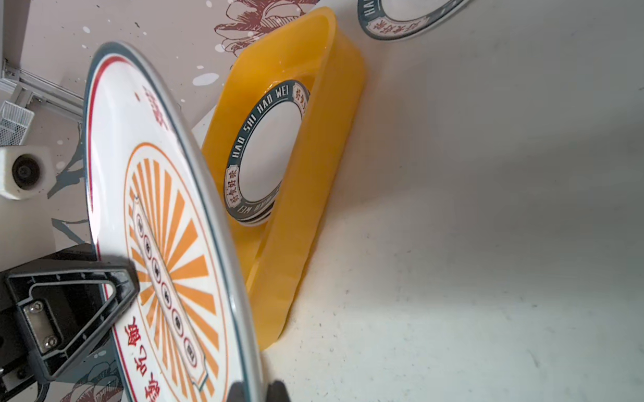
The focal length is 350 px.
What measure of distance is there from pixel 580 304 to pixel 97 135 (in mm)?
264

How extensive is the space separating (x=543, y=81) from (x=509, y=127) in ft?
0.108

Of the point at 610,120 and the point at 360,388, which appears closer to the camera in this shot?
the point at 610,120

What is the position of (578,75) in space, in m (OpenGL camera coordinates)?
(0.152, 0.072, -0.247)

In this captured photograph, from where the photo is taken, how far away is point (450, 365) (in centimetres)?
24.5

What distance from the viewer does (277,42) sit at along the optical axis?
44.0 cm

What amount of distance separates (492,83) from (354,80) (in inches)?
4.97

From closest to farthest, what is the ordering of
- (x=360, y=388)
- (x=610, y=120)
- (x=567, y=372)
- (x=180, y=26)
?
(x=567, y=372), (x=610, y=120), (x=360, y=388), (x=180, y=26)

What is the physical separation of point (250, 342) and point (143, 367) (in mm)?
141

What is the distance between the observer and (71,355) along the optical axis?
18.1 centimetres

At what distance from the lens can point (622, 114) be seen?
0.225m

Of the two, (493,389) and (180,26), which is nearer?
(493,389)

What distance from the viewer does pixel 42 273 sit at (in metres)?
0.176

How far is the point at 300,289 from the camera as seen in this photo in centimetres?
36.4

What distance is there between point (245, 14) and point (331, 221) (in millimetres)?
395

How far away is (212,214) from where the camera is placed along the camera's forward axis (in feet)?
0.273

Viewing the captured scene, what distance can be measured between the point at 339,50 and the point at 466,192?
0.168 meters

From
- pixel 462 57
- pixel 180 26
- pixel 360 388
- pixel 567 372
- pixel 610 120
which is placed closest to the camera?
pixel 567 372

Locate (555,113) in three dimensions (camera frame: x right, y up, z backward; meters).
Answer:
(0.141, 0.052, -0.249)

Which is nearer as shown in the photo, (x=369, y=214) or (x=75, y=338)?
(x=75, y=338)

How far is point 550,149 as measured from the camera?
0.245 metres

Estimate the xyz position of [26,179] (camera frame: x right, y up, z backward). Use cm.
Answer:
(-19.4, 1.3, -19.9)

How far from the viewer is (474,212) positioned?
0.869 feet
